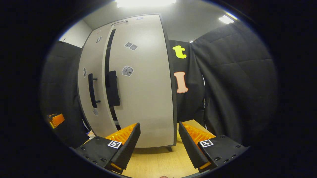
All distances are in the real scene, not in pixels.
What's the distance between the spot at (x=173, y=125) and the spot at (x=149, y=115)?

13.7 cm

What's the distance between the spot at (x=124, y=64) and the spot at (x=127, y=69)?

2.4 cm

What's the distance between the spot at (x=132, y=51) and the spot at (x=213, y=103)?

101.1 cm

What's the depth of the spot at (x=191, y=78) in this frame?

Roughly 102.5 cm.

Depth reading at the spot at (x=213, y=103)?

I'd say 80.7 cm.

